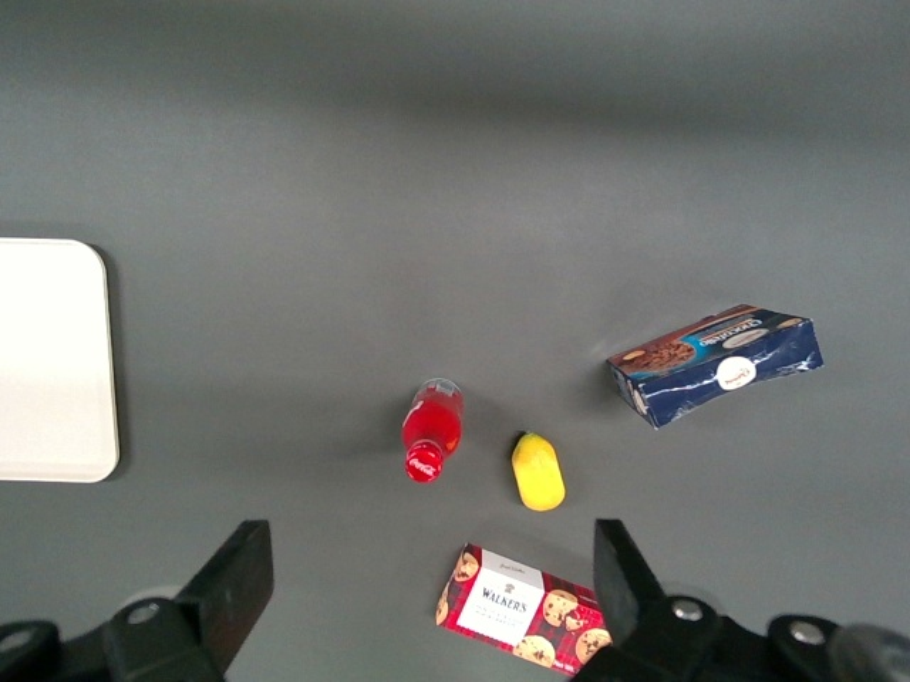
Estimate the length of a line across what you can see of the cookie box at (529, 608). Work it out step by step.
Physical size ≈ 8.9 cm
Edge pixels: (512, 653), (543, 573)
Size in pixels = √((543 - 512)² + (653 - 573)²) = 86 px
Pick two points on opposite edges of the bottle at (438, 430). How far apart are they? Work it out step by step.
Physical size ≈ 5.2 cm
Edge pixels: (402, 428), (461, 432)
Size in pixels = √((461 - 402)² + (432 - 428)²) = 59 px
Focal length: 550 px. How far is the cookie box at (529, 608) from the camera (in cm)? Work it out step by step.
Distance from the camera = focal length × physical size / size in pixels = 550 × 8.9 / 86 = 56.9 cm
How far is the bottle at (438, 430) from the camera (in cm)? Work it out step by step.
Distance from the camera = focal length × physical size / size in pixels = 550 × 5.2 / 59 = 48.5 cm
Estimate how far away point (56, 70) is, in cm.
54.5
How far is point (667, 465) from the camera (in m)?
0.602
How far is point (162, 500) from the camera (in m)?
0.613
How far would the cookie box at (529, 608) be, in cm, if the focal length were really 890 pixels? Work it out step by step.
Distance from the camera = focal length × physical size / size in pixels = 890 × 8.9 / 86 = 92.1 cm
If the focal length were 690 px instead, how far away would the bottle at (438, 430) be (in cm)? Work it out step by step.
Distance from the camera = focal length × physical size / size in pixels = 690 × 5.2 / 59 = 60.8 cm
